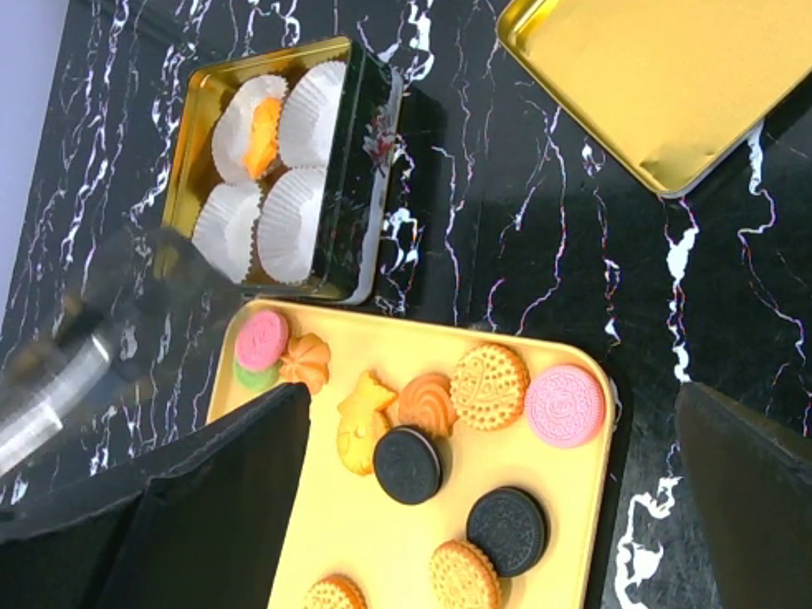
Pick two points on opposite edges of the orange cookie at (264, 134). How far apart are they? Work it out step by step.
True size ~ 6.4 cm
Opposite edges: (256, 180), (271, 98)
Apparent size = sqrt((271 - 256)**2 + (180 - 98)**2) = 83 px
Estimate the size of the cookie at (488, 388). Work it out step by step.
True size ~ 4.8 cm
Opposite edges: (480, 429), (497, 344)
Apparent size = sqrt((497 - 480)**2 + (429 - 344)**2) = 87 px
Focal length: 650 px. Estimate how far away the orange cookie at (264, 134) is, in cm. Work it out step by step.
Distance from the camera = focal length * true size / apparent size = 650 * 6.4 / 83 = 50.1 cm
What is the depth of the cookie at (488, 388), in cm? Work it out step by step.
Distance from the camera = focal length * true size / apparent size = 650 * 4.8 / 87 = 35.9 cm
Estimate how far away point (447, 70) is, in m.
0.437
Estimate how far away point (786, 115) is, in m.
0.323
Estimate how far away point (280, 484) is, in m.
0.130
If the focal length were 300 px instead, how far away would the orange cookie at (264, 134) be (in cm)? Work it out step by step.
Distance from the camera = focal length * true size / apparent size = 300 * 6.4 / 83 = 23.1 cm
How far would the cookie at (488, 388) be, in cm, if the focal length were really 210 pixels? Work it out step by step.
Distance from the camera = focal length * true size / apparent size = 210 * 4.8 / 87 = 11.6 cm
